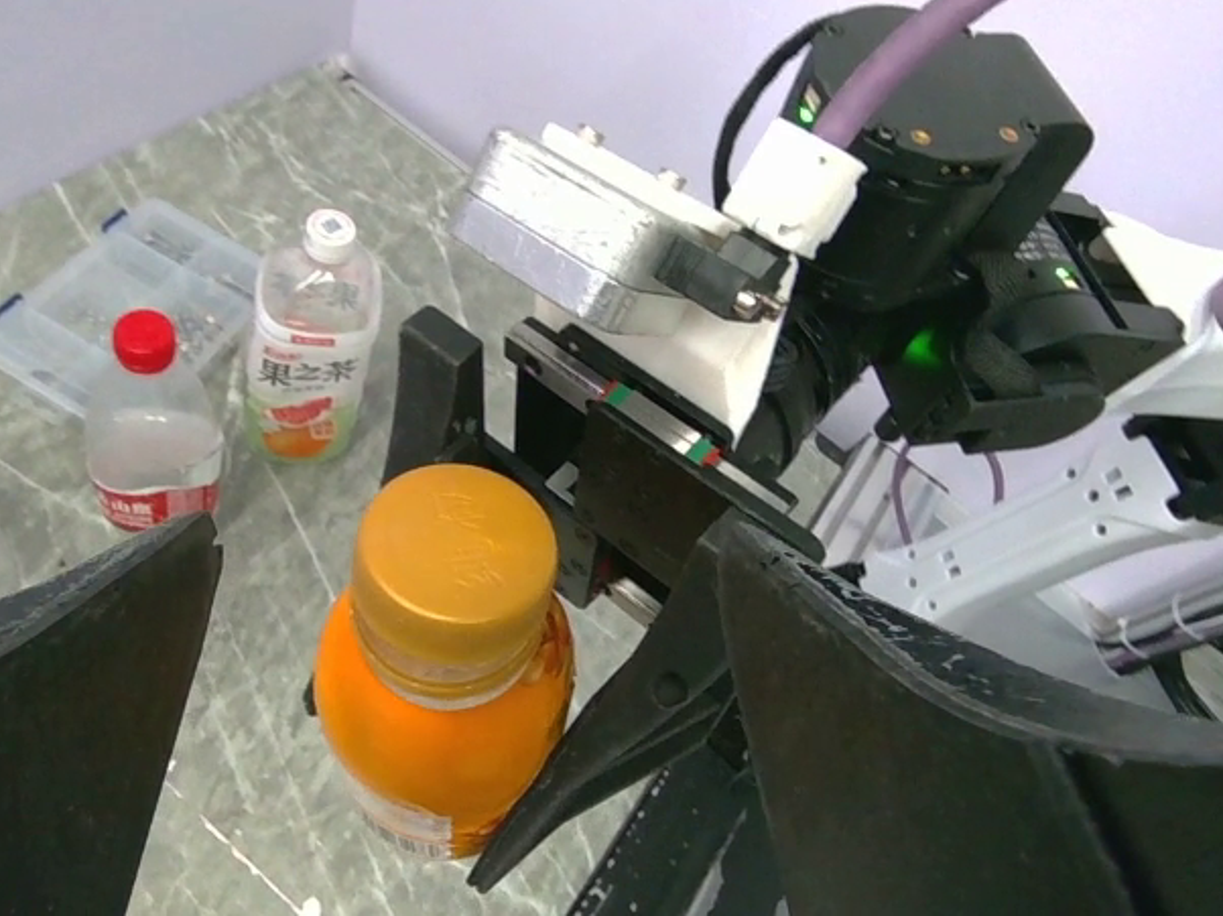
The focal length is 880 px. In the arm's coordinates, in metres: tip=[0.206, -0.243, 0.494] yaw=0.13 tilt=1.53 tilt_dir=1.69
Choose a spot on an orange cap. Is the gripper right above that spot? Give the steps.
Orange cap: pixel (456, 555)
Where the gripper would land: (444, 579)
Error right in the image: about 0.002 m
Error up in the image: about 0.006 m
Image right, in the arm's axes = (cos(yaw), sin(yaw)) = (cos(0.13), sin(0.13)) = (0.992, 0.130)
Image up, in the arm's axes = (-sin(yaw), cos(yaw)) = (-0.130, 0.992)
Move = error right * image right + error up * image up = 0.002 * (0.992, 0.130) + 0.006 * (-0.130, 0.992) = (0.001, 0.006) m
New position = tip + move = (0.206, -0.243) + (0.001, 0.006) = (0.207, -0.237) m
Distance to move = sqrt(0.001^2 + 0.006^2) = 0.006 m
Lined up (within 0.02 m)? 0.006 < 0.02, so yes
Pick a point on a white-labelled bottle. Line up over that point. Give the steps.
White-labelled bottle: pixel (309, 344)
Where the gripper would land: (444, 579)
Error right in the image: about -0.037 m
Error up in the image: about 0.304 m
Image right, in the arm's axes = (cos(yaw), sin(yaw)) = (cos(0.13), sin(0.13)) = (0.992, 0.130)
Image up, in the arm's axes = (-sin(yaw), cos(yaw)) = (-0.130, 0.992)
Move = error right * image right + error up * image up = -0.037 * (0.992, 0.130) + 0.304 * (-0.130, 0.992) = (-0.076, 0.297) m
New position = tip + move = (0.206, -0.243) + (-0.076, 0.297) = (0.130, 0.054) m
Distance to move = sqrt((-0.076)^2 + 0.297^2) = 0.307 m
Lined up before moving (within 0.02 m)? 0.307 >= 0.02, so no
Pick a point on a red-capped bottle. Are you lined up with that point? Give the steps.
Red-capped bottle: pixel (151, 449)
Where the gripper would land: (444, 579)
Error right in the image: about -0.116 m
Error up in the image: about 0.225 m
Image right, in the arm's axes = (cos(yaw), sin(yaw)) = (cos(0.13), sin(0.13)) = (0.992, 0.130)
Image up, in the arm's axes = (-sin(yaw), cos(yaw)) = (-0.130, 0.992)
Move = error right * image right + error up * image up = -0.116 * (0.992, 0.130) + 0.225 * (-0.130, 0.992) = (-0.144, 0.208) m
New position = tip + move = (0.206, -0.243) + (-0.144, 0.208) = (0.062, -0.035) m
Distance to move = sqrt((-0.144)^2 + 0.208^2) = 0.253 m
Lined up (within 0.02 m)? 0.253 >= 0.02, so no
